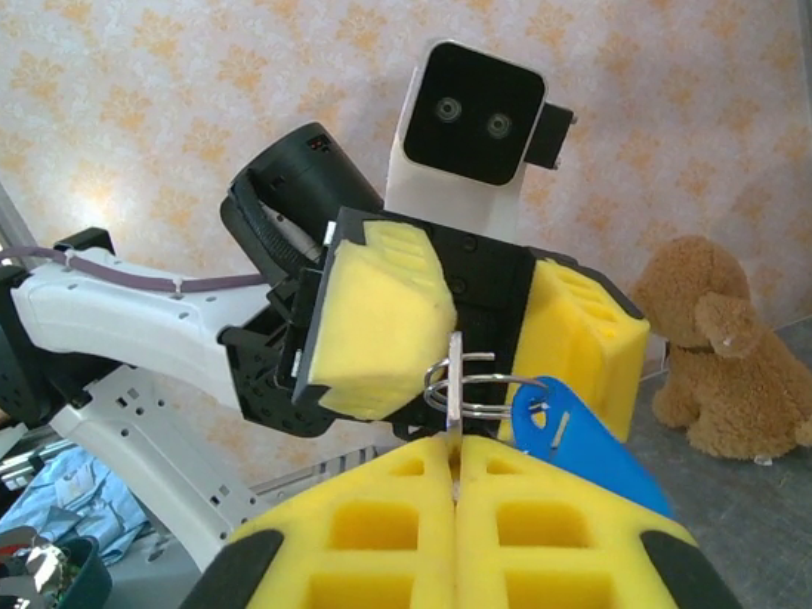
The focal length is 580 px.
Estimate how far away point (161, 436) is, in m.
0.440
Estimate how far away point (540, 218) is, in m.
0.759
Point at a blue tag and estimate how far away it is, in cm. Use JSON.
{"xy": [574, 439], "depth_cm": 10.5}
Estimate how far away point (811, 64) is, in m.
0.736
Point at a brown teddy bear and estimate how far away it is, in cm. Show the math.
Location: (744, 398)
Edge pixels: (648, 265), (774, 456)
Apparent span = sqrt((774 - 648)**2 + (456 - 265)**2) = 229 px
Physical span ~ 22.3 cm
Depth = focal length * physical span / apparent span = 580 * 22.3 / 229 = 56.5 cm
